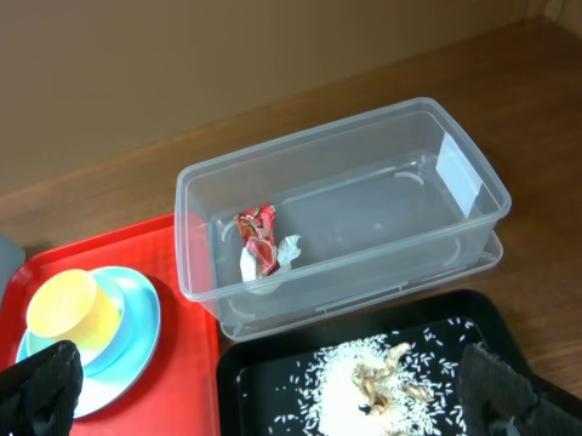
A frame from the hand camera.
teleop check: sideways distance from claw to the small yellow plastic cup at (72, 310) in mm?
Left: 203 millimeters.
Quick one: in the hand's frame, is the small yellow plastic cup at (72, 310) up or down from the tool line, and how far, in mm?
Down: 182 millimeters.
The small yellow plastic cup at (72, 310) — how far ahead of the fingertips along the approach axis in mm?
About 250 millimeters.
